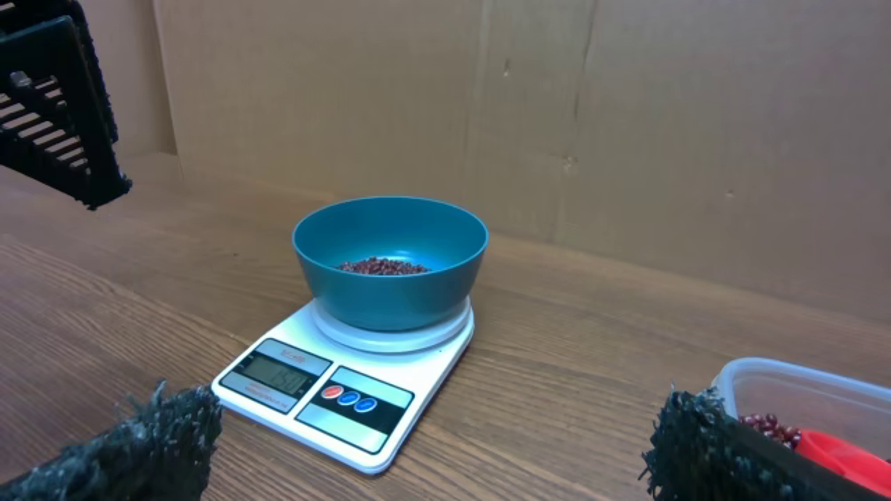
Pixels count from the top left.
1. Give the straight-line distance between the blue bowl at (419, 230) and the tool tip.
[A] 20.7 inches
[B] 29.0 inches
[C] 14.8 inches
[C] 14.8 inches
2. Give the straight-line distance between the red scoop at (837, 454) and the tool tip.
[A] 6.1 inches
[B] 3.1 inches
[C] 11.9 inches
[C] 11.9 inches
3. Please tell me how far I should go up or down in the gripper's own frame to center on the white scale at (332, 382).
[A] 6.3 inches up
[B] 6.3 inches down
[B] 6.3 inches down
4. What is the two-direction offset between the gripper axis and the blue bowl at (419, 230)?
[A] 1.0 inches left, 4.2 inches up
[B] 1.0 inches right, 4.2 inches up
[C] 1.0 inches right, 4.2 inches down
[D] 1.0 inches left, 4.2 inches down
[D] 1.0 inches left, 4.2 inches down
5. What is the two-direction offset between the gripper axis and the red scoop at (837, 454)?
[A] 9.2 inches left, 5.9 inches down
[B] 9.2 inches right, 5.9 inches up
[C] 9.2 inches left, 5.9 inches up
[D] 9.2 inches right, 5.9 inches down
[D] 9.2 inches right, 5.9 inches down
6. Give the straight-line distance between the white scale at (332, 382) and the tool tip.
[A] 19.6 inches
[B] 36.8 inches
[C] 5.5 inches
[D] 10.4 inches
[D] 10.4 inches
